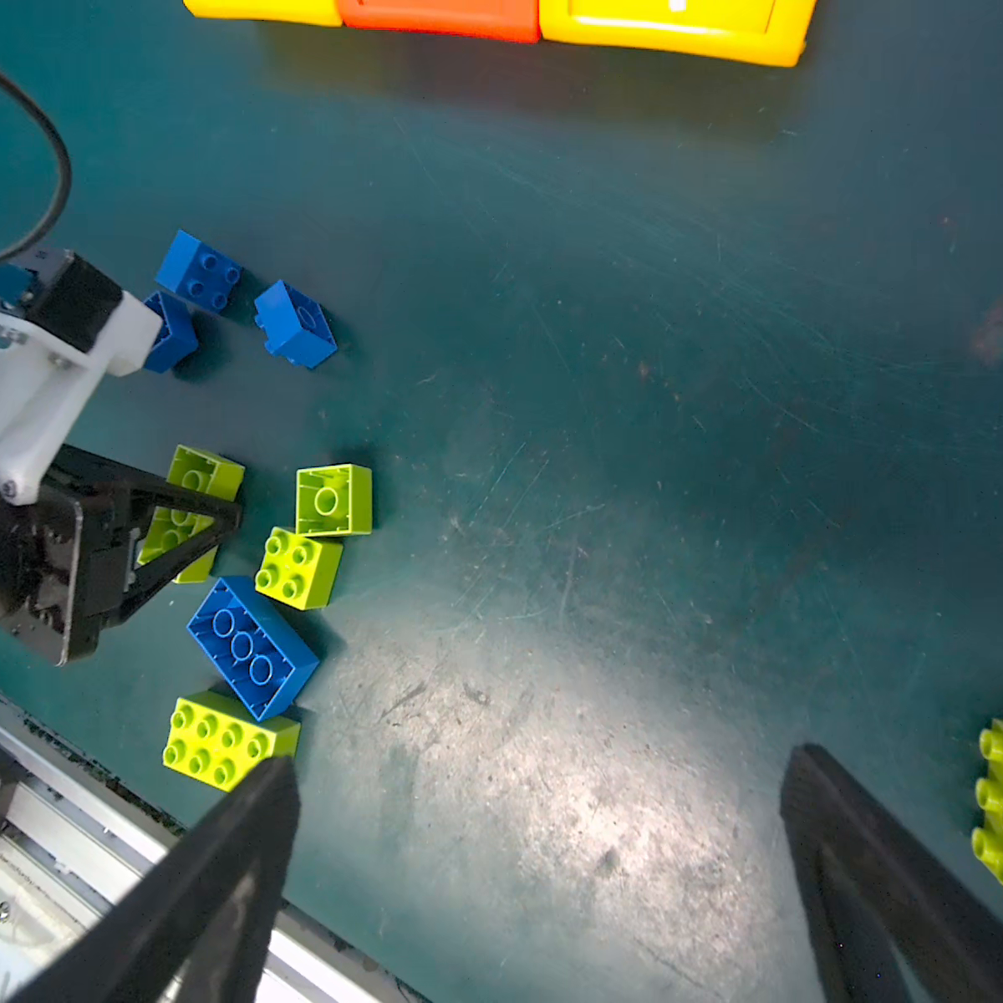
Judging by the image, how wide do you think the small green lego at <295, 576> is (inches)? About 1.5 inches
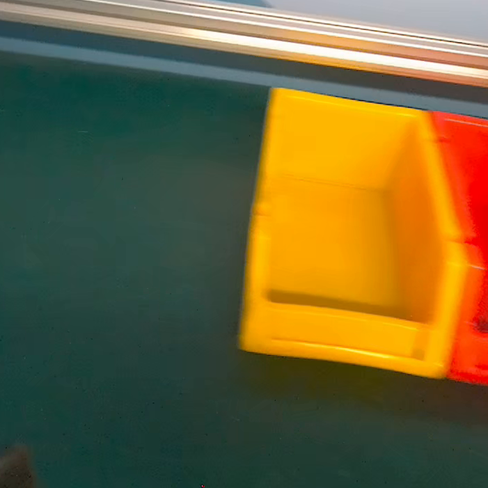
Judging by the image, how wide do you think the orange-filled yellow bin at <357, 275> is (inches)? About 4.8 inches
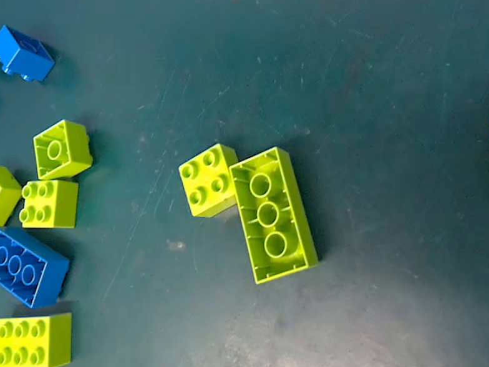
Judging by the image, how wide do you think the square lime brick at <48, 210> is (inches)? About 1.4 inches
